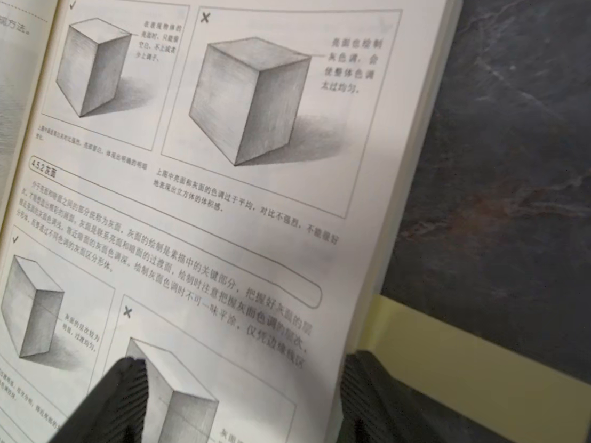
What's the range from the camera to the yellow sticky note located at (477, 379)? Answer in mm.
118 millimetres
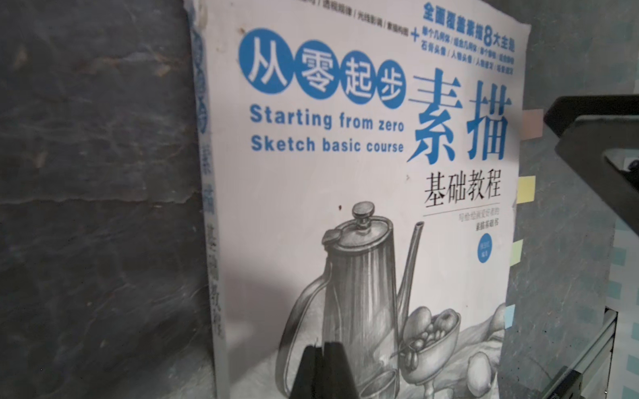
What's the range from the camera to the sketch course book located at (347, 182)? Answer in mm.
113 millimetres
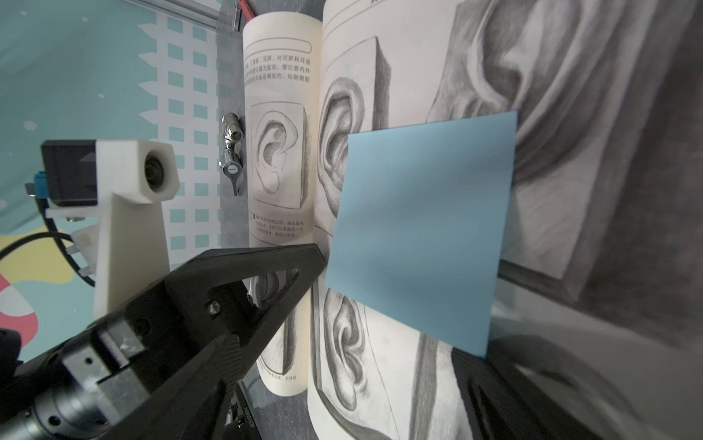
What's the range from the camera to the blue sticky note located at (419, 235)? Answer in mm.
105 millimetres
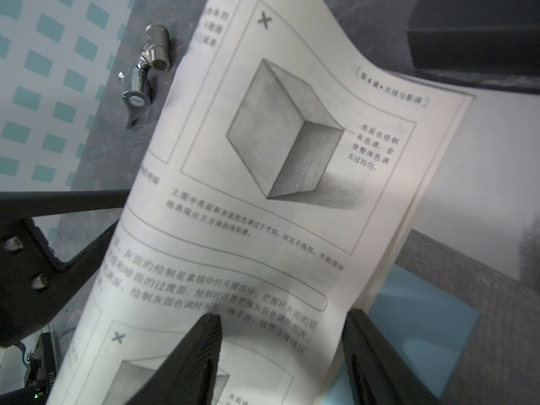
What's the range from the camera to point (292, 266)? Answer in mm.
108 millimetres
